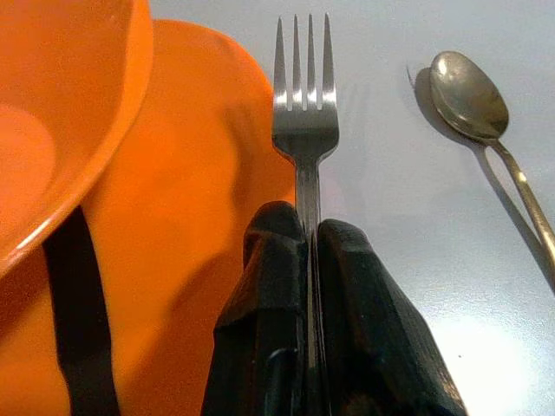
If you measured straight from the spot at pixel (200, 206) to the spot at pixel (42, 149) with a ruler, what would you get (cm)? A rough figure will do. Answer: 7 centimetres
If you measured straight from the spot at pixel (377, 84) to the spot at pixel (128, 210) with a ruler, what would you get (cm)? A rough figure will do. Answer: 15 centimetres
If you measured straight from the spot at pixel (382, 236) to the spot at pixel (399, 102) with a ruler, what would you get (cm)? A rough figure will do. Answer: 9 centimetres
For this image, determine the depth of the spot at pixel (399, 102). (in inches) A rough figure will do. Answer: 8 inches
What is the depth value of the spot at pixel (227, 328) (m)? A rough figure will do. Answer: 0.06 metres
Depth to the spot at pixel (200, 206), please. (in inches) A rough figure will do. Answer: 6 inches
